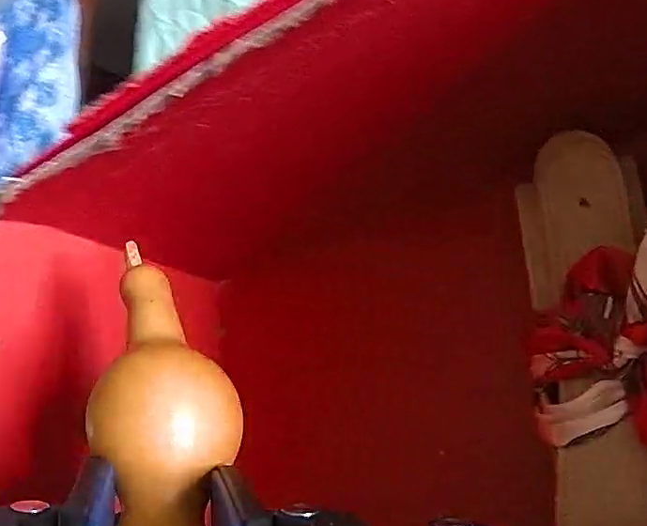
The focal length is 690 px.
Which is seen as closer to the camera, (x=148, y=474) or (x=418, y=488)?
(x=148, y=474)

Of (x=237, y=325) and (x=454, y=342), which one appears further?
(x=237, y=325)

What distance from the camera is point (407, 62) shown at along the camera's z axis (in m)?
0.186

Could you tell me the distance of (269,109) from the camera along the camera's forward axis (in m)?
0.200

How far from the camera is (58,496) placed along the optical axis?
222mm

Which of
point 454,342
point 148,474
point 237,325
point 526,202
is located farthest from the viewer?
point 237,325

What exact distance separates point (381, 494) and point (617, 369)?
4.31 inches

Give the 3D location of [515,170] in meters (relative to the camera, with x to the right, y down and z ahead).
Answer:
(0.071, -0.034, 0.249)

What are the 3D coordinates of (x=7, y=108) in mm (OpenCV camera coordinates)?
(-256, -132, 527)

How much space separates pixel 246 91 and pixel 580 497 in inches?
5.81

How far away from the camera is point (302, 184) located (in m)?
0.246

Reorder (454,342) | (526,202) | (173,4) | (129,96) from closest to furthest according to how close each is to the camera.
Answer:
(129,96)
(526,202)
(454,342)
(173,4)

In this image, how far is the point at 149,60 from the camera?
0.411 m

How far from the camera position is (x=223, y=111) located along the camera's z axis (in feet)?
0.645

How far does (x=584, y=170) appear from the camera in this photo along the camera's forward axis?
21.2 cm

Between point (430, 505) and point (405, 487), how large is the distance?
1.3 cm

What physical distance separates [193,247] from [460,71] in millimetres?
143

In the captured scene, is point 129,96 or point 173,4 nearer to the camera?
point 129,96

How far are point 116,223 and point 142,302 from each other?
0.107 m

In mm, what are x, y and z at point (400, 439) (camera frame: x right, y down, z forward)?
(31, 66, 260)

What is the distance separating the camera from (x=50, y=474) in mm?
222

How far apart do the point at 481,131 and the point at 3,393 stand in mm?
181

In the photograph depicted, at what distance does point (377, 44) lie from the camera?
0.177 meters
